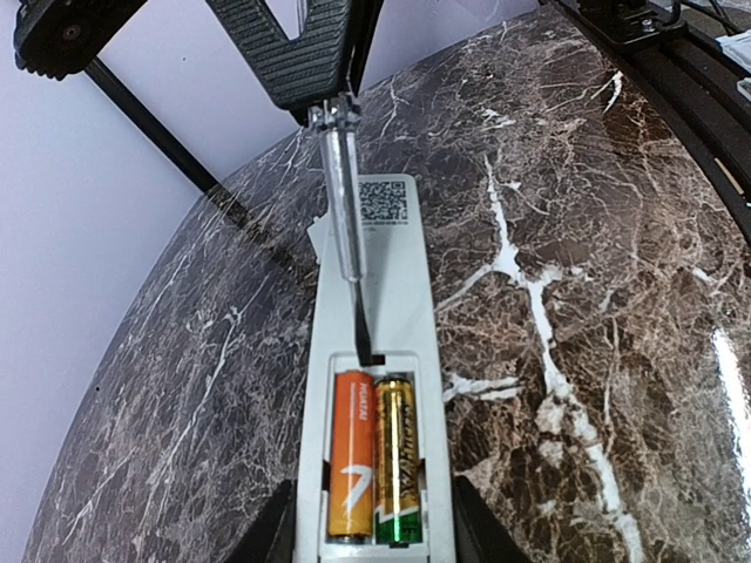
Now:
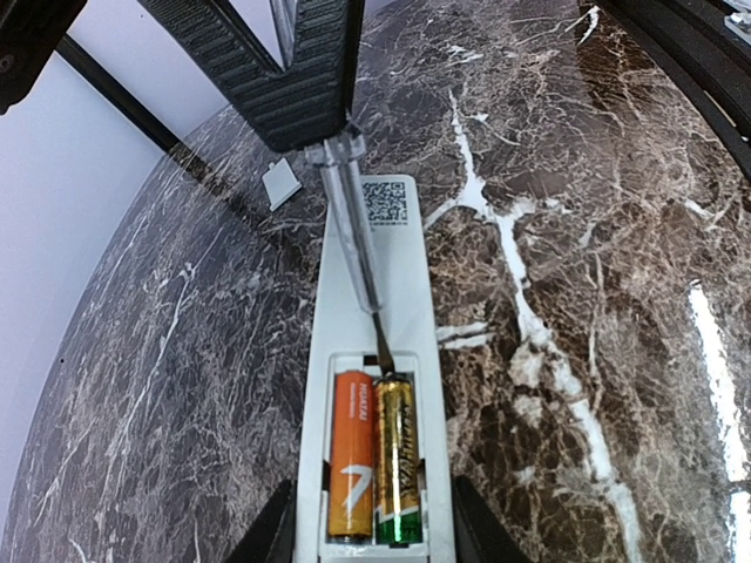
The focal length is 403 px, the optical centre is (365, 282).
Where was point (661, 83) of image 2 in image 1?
[677, 154]
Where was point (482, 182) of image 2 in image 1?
[515, 249]
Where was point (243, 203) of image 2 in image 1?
[288, 254]
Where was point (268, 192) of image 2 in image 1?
[313, 246]
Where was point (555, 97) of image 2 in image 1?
[581, 168]
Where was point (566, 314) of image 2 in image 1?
[585, 371]
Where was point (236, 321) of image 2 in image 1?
[285, 367]
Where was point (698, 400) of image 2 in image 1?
[696, 444]
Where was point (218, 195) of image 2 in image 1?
[262, 243]
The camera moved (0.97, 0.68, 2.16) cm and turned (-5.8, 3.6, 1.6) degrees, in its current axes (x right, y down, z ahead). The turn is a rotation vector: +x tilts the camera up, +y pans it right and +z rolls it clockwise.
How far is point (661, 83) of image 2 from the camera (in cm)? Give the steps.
Match in image 1: (677, 154)
Lens distortion: too large to triangulate
Depth ≈ 13.7 cm
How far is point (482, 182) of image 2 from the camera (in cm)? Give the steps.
Match in image 1: (515, 249)
Lens distortion: too large to triangulate
Depth ≈ 17.0 cm
